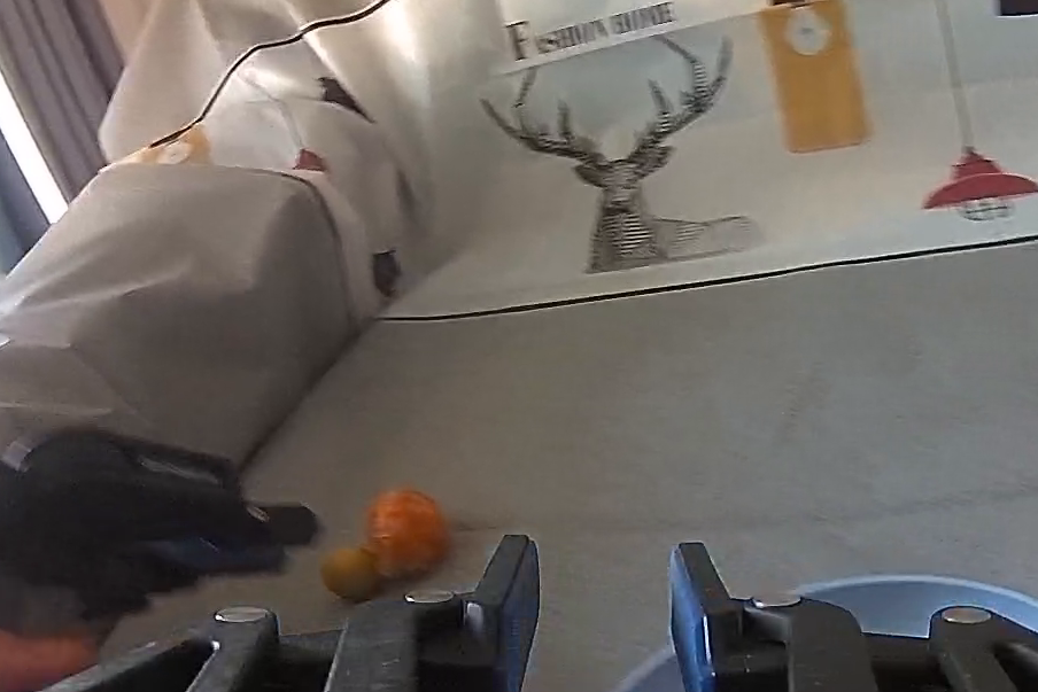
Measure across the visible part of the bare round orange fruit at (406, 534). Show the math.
Physical span: about 3.8 cm
Edge pixels: (368, 534), (449, 534)
Span in the image = 449 - 368 = 81 px
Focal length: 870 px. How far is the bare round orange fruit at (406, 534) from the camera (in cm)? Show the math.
Distance from the camera = focal length * physical span / span in the image = 870 * 3.8 / 81 = 40.8 cm
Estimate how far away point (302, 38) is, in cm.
65.7
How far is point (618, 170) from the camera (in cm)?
63.4
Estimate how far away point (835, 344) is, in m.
0.45
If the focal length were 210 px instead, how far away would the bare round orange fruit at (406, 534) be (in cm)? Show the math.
Distance from the camera = focal length * physical span / span in the image = 210 * 3.8 / 81 = 9.9 cm
